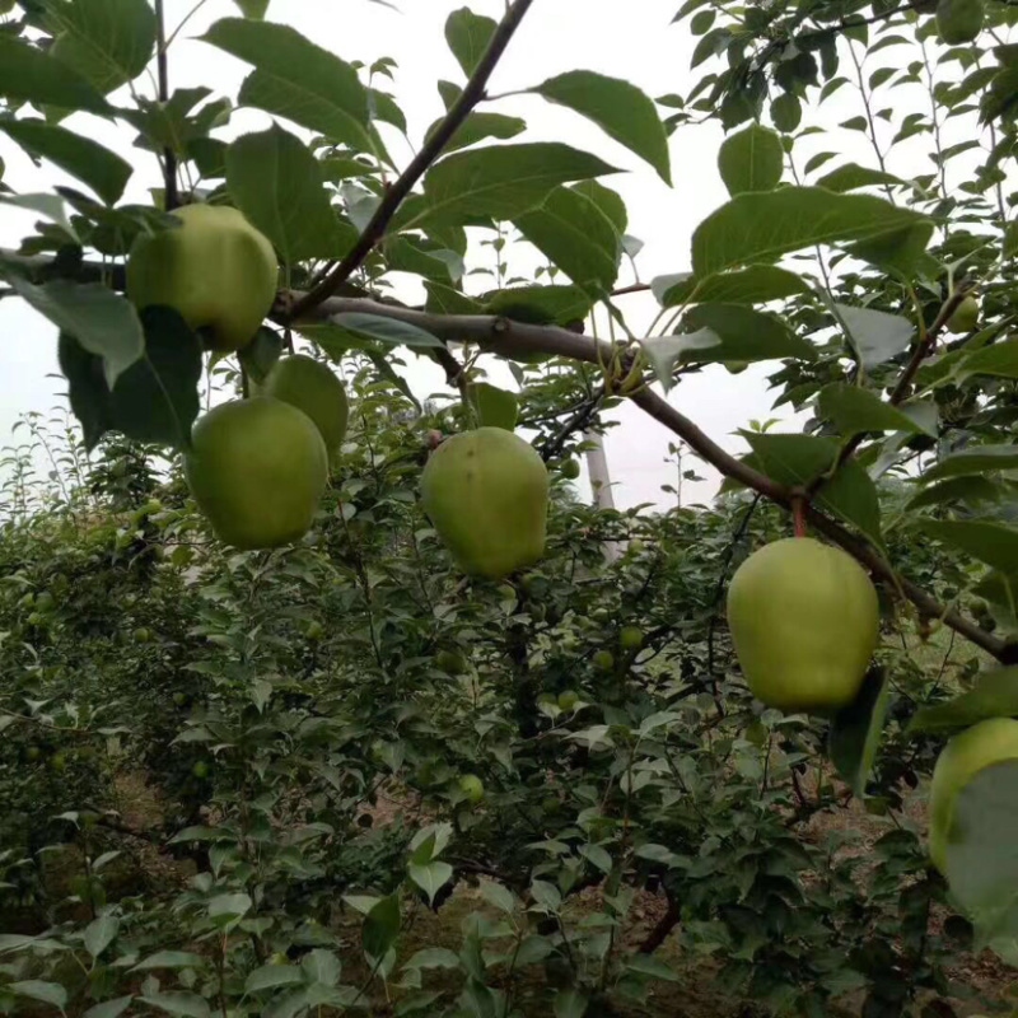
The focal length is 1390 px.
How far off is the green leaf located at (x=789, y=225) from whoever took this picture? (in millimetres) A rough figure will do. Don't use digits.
six hundred forty-four millimetres
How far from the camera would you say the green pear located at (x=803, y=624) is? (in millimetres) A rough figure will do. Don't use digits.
six hundred seventy-two millimetres
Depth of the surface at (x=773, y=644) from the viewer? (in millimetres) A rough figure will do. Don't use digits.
six hundred eighty millimetres
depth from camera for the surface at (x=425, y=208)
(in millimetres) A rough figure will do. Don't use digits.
six hundred fifty-eight millimetres
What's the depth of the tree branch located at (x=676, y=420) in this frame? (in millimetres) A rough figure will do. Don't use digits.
six hundred eighty-four millimetres
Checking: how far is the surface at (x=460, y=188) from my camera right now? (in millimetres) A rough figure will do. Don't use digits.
six hundred forty-eight millimetres
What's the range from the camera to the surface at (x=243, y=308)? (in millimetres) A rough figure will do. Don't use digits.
six hundred sixteen millimetres
